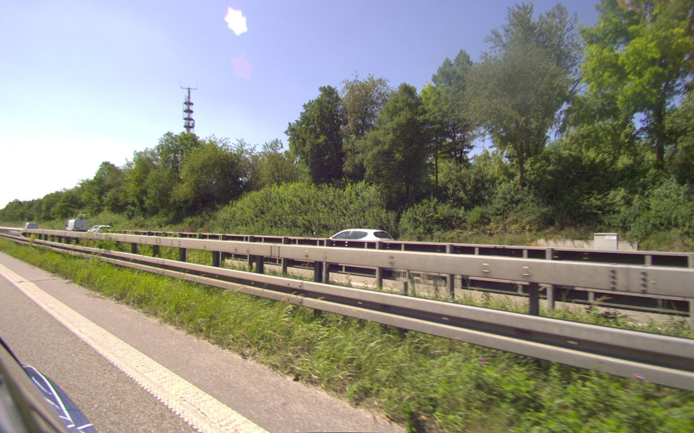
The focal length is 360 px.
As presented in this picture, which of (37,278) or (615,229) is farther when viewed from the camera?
(615,229)

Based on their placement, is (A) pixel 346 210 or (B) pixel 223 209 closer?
(A) pixel 346 210

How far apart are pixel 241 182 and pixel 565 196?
149 ft

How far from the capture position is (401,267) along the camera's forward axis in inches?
566

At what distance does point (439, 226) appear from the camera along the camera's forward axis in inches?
1118

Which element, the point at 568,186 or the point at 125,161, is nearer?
the point at 568,186

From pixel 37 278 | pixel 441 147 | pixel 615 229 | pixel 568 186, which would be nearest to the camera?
pixel 37 278

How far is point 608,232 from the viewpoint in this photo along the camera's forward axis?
837 inches

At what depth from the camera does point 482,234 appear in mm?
26451

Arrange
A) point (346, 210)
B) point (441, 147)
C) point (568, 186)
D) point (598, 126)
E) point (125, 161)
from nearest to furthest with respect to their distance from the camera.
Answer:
1. point (568, 186)
2. point (441, 147)
3. point (346, 210)
4. point (598, 126)
5. point (125, 161)

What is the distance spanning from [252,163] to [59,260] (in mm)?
47470

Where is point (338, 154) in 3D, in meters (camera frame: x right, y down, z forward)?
(-0.40, -6.66, 40.83)

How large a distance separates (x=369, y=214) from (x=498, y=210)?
34.3ft

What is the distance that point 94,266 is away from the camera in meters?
9.45

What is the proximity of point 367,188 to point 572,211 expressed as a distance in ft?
59.9

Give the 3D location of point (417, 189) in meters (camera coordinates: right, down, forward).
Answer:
(6.89, -2.27, 32.84)

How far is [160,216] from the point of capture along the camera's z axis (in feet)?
232

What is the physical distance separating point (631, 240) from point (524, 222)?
6177 mm

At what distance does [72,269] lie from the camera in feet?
32.2

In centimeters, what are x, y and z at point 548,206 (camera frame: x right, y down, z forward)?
(1434, -58, 2498)

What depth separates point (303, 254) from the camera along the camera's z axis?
21.5m

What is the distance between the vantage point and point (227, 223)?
156ft

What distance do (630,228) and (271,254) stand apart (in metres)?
20.9
